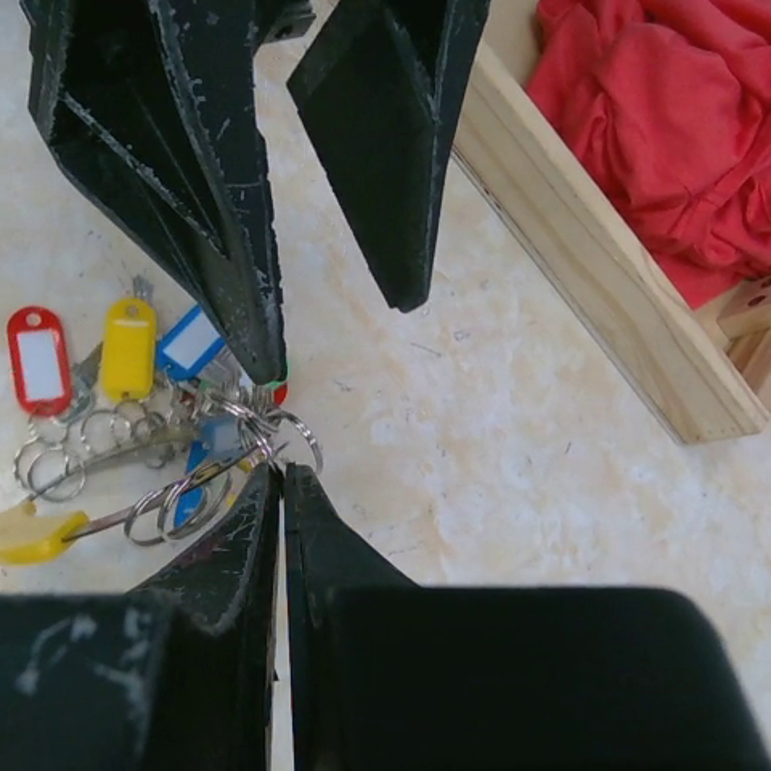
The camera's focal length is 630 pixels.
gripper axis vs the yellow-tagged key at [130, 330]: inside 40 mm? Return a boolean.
false
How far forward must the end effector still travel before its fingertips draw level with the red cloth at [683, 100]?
Around 257 mm to go.
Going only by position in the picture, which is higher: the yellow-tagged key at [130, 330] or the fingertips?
The yellow-tagged key at [130, 330] is higher in the picture.
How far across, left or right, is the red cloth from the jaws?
Just about 211 mm to the right.
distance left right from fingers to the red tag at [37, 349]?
It comes to 108 mm to the left.
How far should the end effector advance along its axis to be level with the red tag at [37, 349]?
Still 103 mm.
